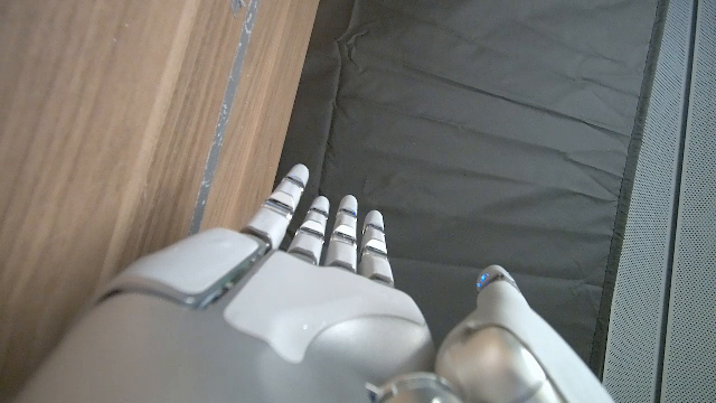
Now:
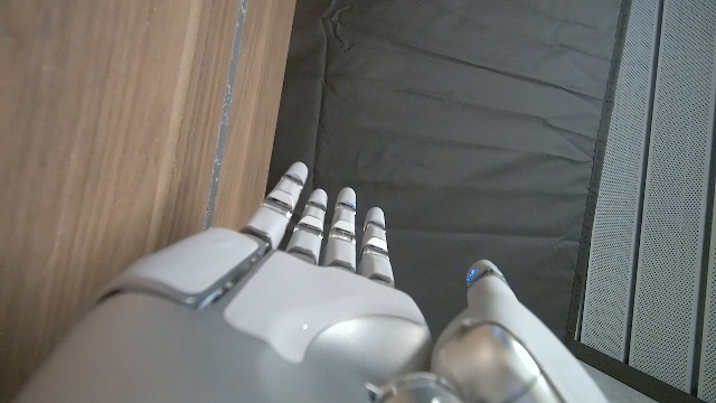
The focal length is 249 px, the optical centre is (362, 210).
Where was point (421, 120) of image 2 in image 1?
[432, 147]
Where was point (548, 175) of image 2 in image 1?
[568, 212]
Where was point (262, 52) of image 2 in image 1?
[269, 72]
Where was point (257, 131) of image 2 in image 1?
[260, 150]
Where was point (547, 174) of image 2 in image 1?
[567, 211]
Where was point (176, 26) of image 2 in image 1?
[156, 44]
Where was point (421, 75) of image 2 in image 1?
[435, 102]
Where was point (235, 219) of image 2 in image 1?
hidden
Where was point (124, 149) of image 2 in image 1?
[71, 177]
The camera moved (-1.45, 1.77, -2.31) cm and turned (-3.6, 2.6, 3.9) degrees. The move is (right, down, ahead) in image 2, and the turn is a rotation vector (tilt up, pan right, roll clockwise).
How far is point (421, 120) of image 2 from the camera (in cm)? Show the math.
In image 1: (432, 147)
Lens distortion: small
With the camera's turn undone = (432, 147) rotated by (3.6, -2.6, -3.9) degrees = (416, 127)
Parallax in y = 127 - 120 = 7 px, too small to triangulate
Depth by eye ~ 57.7 cm
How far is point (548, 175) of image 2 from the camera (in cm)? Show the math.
In image 1: (568, 212)
Lens distortion: small
With the camera's turn undone = (568, 212) rotated by (3.6, -2.6, -3.9) degrees = (549, 183)
Parallax in y = 183 - 175 = 8 px, too small to triangulate
Depth by eye ~ 65.8 cm
